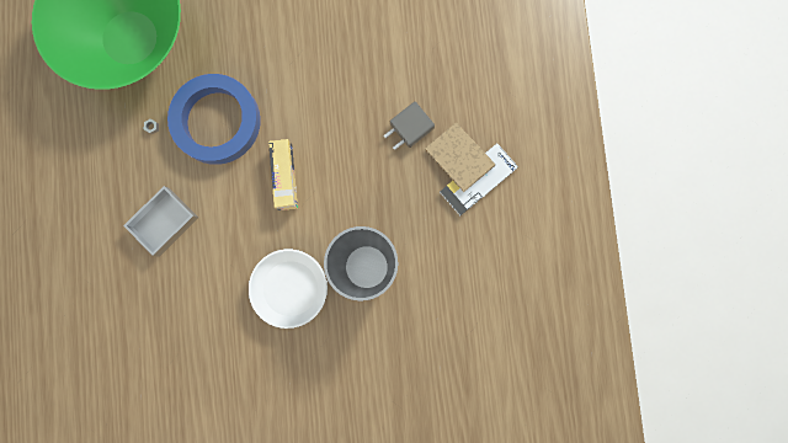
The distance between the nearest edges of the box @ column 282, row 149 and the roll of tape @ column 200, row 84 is 2.5 cm.
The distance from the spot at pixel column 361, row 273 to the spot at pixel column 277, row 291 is 10.5 cm.
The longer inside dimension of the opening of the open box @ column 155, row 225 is 6.4 cm.
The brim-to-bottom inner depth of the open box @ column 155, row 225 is 1.9 cm.
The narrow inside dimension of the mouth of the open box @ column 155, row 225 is 4.7 cm.
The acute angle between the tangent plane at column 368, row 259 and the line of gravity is 90 degrees.
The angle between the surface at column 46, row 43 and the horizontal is 60 degrees.
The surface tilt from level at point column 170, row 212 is 0 degrees.
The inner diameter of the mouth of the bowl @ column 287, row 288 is 9.1 cm.
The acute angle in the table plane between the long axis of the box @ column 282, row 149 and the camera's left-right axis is 84 degrees.
